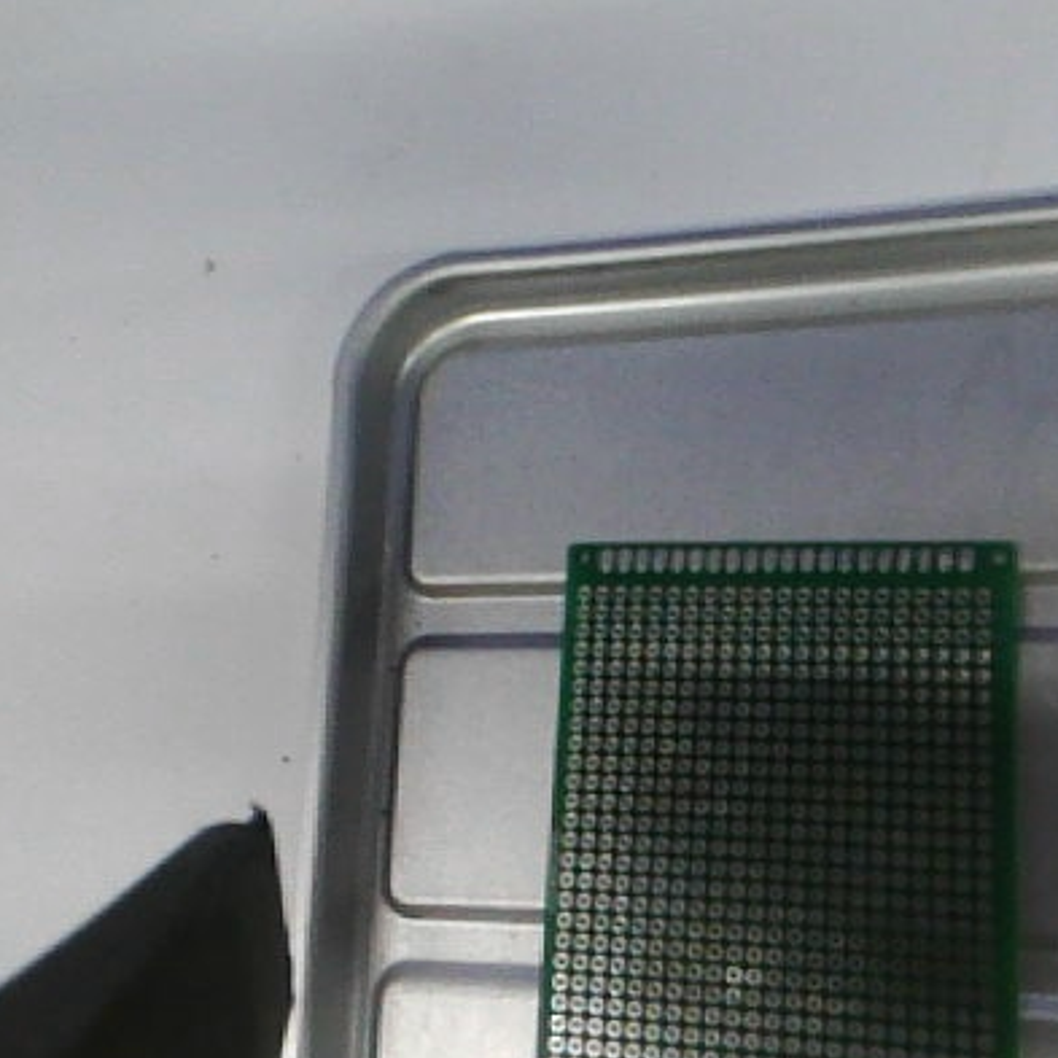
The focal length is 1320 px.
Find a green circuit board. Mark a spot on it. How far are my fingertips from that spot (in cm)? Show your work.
Where the fingertips would meet: pixel (688, 906), depth: about 11.7 cm
Green circuit board: pixel (779, 1010), depth: about 16.8 cm
Ahead = object depth - fingertip depth = 16.8 - 11.7 = 5.1 cm
Right of the fingertips: about 1.3 cm
Down from the fingertips: about 2.7 cm
Total distance = sqrt(ahead^2 + right^2 + down^2) = sqrt(5.1^2 + 1.3^2 + 2.7^2) = 5.9 cm
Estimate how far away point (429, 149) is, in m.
0.21
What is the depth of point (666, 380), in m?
0.19
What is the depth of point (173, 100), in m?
0.23
